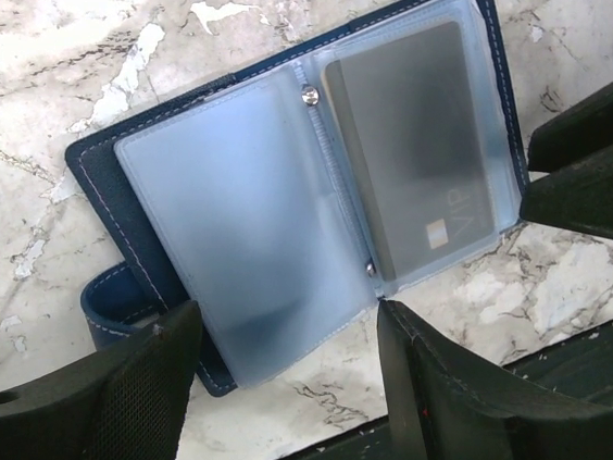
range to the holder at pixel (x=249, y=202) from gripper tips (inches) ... 1.5
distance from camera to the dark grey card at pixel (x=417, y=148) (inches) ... 6.9
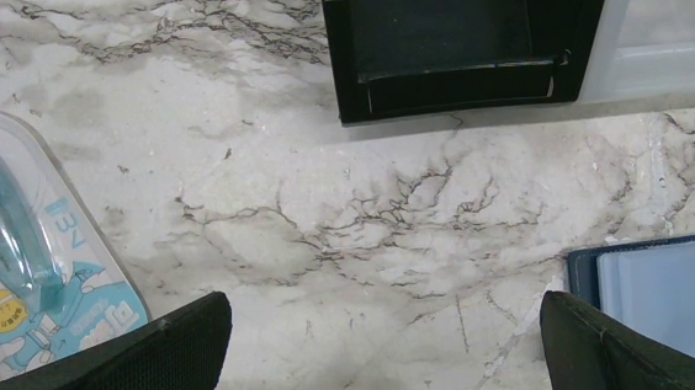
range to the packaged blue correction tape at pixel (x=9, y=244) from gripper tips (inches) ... 8.8
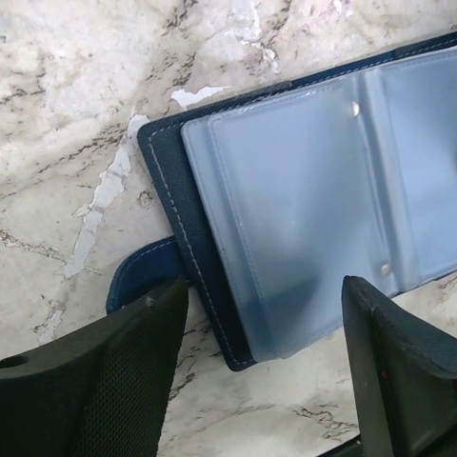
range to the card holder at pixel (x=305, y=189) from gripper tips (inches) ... 1.5
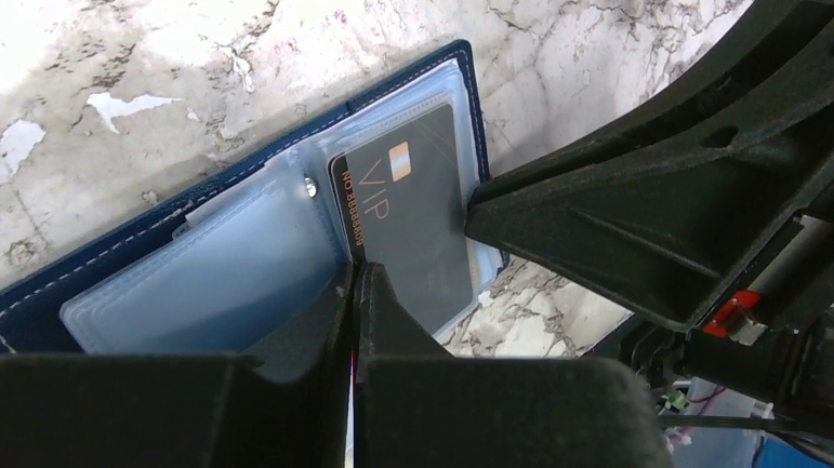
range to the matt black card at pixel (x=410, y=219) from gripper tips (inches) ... 1.1
